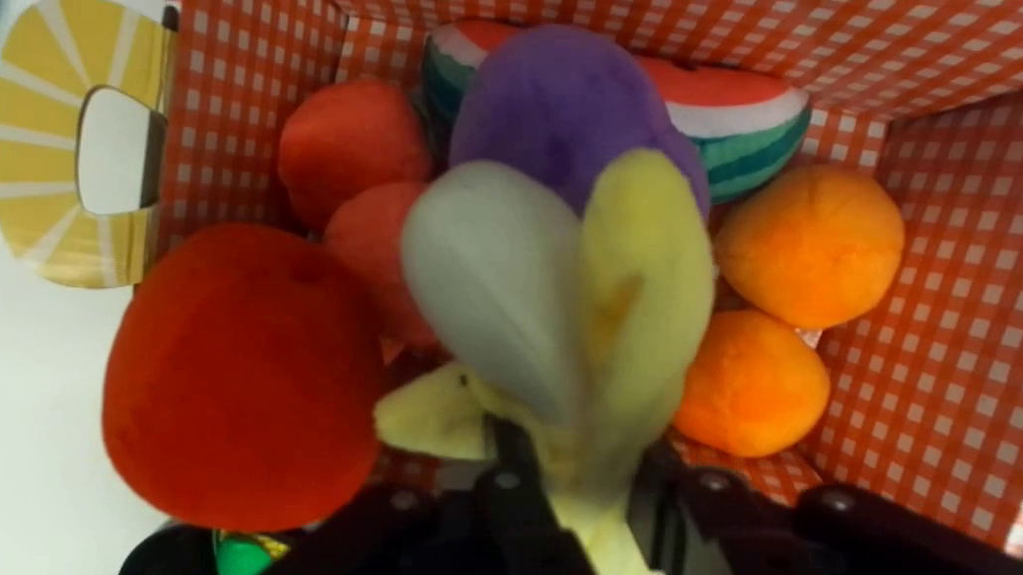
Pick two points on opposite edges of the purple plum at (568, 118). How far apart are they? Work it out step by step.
Physical size ~ 6.6 cm
Edge pixels: (472, 82), (702, 168)
Size in pixels = sqrt((702 - 472)**2 + (168 - 82)**2) = 246 px
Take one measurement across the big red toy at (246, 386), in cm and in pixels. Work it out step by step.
Physical size ~ 7.8 cm
Edge pixels: (225, 530), (270, 226)
Size in pixels = sqrt((270 - 225)**2 + (530 - 226)**2) = 307 px
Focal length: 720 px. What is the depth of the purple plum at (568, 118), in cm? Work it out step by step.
Depth = focal length * physical size / size in pixels = 720 * 6.6 / 246 = 19.3 cm
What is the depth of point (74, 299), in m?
0.32
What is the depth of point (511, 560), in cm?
9.7
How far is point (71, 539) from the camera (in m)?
0.35
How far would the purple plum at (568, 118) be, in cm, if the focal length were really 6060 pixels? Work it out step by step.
Depth = focal length * physical size / size in pixels = 6060 * 6.6 / 246 = 162.6 cm
